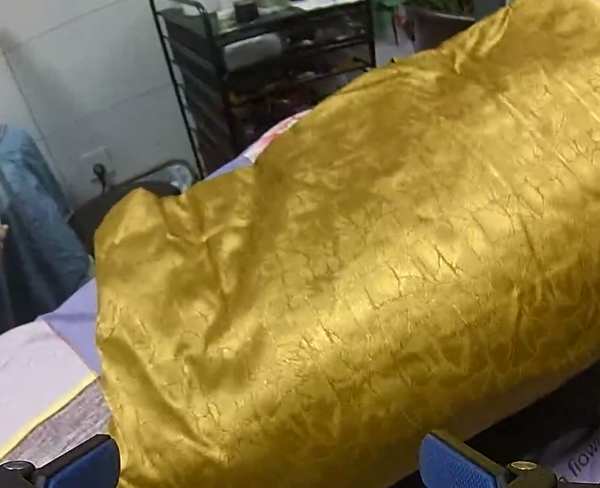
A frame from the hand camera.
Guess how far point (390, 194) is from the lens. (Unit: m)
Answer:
Around 0.256 m
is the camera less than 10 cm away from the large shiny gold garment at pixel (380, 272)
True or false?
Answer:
False
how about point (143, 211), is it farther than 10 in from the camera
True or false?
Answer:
True
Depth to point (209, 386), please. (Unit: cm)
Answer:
Around 22.7 cm
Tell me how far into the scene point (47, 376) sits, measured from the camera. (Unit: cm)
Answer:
Around 45.6 cm
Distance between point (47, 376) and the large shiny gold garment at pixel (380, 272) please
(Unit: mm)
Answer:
Around 410 mm
